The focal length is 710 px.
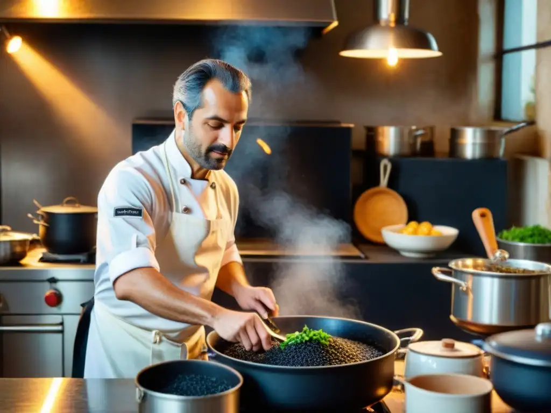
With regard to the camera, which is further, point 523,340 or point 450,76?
point 450,76

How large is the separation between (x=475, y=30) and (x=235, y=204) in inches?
86.9

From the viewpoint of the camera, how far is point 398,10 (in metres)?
3.33

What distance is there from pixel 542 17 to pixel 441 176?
0.96 meters

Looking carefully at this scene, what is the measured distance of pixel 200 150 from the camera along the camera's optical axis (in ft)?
6.73

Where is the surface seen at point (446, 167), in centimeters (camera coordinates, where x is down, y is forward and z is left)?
(-20, 372, -90)

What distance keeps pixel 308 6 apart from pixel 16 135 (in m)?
1.80

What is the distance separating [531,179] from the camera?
3873mm

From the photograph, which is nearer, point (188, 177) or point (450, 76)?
point (188, 177)

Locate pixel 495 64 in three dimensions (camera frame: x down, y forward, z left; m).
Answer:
(-0.81, 4.05, -1.26)

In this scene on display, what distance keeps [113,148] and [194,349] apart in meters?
1.96

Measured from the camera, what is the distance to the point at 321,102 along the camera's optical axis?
157 inches

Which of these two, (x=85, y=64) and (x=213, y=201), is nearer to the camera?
(x=213, y=201)

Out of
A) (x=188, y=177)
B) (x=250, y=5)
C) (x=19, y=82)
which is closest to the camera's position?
(x=188, y=177)

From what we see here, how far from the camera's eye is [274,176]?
3697mm

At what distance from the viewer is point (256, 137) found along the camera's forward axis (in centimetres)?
365

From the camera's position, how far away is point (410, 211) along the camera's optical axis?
12.5ft

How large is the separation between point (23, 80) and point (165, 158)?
6.88 feet

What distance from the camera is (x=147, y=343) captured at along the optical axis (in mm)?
2207

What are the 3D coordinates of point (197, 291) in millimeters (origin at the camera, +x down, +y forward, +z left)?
(265, 2219, 243)

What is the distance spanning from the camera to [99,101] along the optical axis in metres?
3.94

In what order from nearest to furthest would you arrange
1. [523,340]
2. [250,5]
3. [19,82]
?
1. [523,340]
2. [250,5]
3. [19,82]

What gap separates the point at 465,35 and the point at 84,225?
7.67 feet
